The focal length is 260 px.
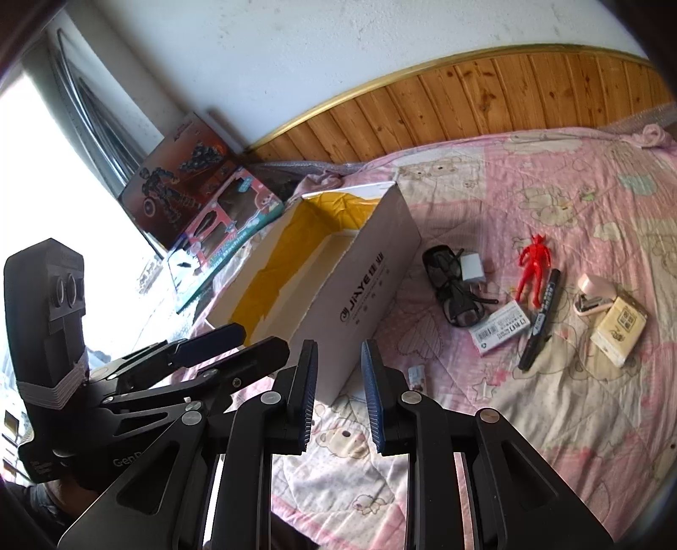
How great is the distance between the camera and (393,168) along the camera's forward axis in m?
0.636

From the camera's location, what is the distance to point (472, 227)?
376 mm

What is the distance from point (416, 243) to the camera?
1.340 ft

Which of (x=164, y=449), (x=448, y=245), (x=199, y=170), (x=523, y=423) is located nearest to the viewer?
(x=164, y=449)

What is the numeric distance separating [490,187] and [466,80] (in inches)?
10.77

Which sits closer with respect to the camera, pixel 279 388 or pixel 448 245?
pixel 279 388

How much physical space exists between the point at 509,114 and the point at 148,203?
45.83 inches

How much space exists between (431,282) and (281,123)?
2.290 ft

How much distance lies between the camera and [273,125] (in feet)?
2.411

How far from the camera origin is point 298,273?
53.0cm

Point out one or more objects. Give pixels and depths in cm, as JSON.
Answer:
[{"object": "box", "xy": [360, 292], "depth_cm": 32.2}]

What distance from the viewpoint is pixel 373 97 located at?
54.0cm

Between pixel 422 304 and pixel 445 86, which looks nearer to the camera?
pixel 422 304

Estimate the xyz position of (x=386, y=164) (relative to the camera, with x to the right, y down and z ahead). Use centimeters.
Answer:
(14.2, -32.1, 66.4)

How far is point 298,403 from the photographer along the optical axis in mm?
78

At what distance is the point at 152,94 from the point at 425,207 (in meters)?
1.109

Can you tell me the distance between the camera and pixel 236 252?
717 mm

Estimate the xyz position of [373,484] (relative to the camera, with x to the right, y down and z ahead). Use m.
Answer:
(0.042, 0.222, 0.219)
